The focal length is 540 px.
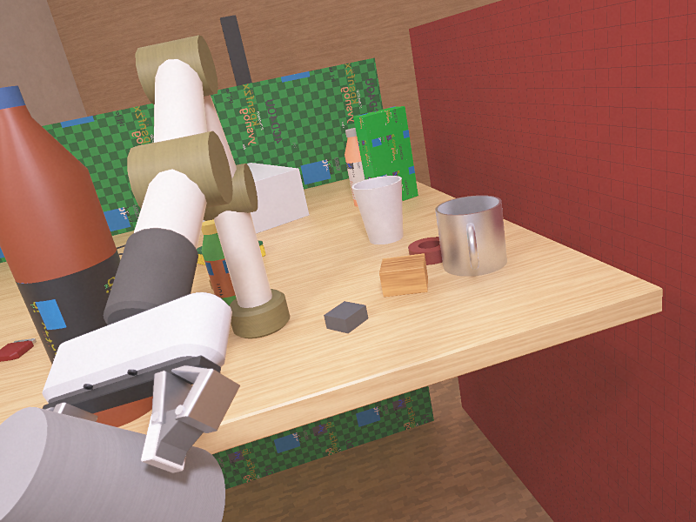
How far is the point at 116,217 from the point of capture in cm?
128.1

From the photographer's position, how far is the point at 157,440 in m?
0.247

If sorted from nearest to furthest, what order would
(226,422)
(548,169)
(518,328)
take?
(226,422)
(518,328)
(548,169)

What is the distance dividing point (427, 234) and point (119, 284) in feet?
1.992

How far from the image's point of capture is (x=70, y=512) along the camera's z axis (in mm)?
223

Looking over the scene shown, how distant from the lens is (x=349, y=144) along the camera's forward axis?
3.496 feet

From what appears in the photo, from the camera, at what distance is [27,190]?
17.03 inches

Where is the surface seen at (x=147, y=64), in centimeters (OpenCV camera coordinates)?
(-18.1, -17.7, 48.5)

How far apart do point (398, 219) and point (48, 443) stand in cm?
67.0

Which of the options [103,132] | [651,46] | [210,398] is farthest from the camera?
[103,132]

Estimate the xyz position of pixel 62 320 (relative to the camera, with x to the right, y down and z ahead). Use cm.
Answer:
(-24.9, 5.2, 46.9)

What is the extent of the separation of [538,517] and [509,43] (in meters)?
1.063

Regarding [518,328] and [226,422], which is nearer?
[226,422]

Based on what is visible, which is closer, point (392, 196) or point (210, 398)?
point (210, 398)

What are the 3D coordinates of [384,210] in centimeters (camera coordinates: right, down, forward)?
(5.7, -7.8, 82.8)

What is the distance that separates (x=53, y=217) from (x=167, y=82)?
0.147 metres

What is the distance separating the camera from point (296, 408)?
1.634 ft

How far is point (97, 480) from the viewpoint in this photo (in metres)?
0.232

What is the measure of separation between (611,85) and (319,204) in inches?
25.12

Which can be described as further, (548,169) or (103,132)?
(103,132)

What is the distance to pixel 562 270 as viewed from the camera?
643 millimetres

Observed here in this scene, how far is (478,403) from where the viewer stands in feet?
5.124

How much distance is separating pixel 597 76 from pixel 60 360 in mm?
731
